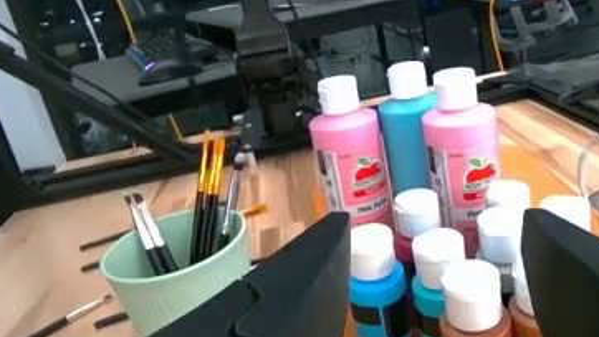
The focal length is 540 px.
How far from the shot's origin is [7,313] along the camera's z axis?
0.532 m

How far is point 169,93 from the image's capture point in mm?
1118

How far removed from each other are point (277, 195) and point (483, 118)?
34.4 cm

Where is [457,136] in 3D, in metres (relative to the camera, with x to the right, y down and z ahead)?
(0.100, -0.020, 0.328)

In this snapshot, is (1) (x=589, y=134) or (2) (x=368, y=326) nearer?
(2) (x=368, y=326)

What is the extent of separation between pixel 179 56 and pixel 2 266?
700 mm

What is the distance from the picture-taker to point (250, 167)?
2.429 ft

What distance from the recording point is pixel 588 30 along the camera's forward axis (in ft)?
11.185

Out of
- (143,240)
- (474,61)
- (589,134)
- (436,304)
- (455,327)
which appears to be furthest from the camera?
(474,61)

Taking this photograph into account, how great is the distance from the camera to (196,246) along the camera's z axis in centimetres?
35.7

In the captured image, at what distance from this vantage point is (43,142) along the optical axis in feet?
11.183

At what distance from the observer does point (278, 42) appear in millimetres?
705

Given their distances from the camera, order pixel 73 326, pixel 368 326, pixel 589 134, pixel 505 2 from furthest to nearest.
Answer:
pixel 505 2
pixel 589 134
pixel 73 326
pixel 368 326

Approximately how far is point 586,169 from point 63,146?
11.135 ft

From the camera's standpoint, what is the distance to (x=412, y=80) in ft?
1.247

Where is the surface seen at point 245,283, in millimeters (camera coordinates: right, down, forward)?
(-7, 16, 76)

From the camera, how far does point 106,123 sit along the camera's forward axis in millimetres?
758

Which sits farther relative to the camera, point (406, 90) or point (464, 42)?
point (464, 42)

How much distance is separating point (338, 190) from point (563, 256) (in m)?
0.304

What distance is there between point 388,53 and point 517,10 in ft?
2.642

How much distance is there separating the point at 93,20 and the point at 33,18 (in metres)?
0.355

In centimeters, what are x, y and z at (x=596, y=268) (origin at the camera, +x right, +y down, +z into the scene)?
(4.2, 1.4, 7.1)

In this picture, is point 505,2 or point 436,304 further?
point 505,2
